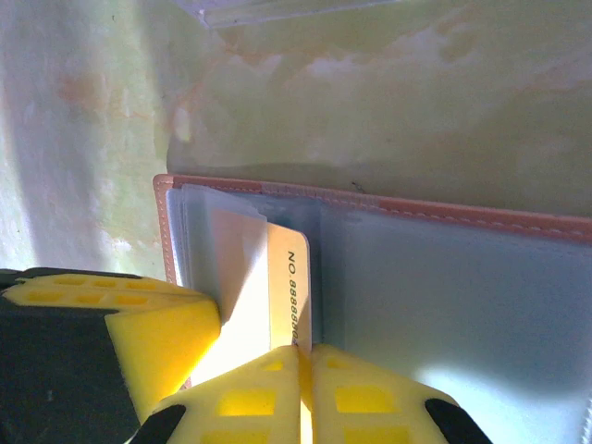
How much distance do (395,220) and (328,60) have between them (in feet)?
0.144

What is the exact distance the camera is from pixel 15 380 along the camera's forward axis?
92mm

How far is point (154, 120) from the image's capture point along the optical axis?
0.479 feet

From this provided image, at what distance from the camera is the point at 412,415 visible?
5.9 cm

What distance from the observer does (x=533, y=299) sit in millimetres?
74

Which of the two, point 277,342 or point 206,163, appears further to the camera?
point 206,163

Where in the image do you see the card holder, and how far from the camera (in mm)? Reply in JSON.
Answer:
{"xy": [444, 305], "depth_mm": 87}

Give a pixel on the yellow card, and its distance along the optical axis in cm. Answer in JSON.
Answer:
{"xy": [277, 277], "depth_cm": 10.4}

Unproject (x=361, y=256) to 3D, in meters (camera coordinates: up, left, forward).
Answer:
(-0.009, -0.017, 0.097)

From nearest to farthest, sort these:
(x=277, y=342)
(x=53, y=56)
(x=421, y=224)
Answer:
(x=421, y=224) < (x=277, y=342) < (x=53, y=56)

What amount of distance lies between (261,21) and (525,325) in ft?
0.332

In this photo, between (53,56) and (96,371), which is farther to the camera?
(53,56)

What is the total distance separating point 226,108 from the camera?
0.389ft

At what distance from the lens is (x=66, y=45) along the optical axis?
179 millimetres

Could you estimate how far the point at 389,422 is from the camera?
5.8 centimetres

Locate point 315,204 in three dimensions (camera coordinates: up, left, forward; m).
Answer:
(0.005, -0.005, 0.104)

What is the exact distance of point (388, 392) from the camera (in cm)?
6.8

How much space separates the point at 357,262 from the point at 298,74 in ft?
0.176

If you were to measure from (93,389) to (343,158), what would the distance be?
9.3 centimetres
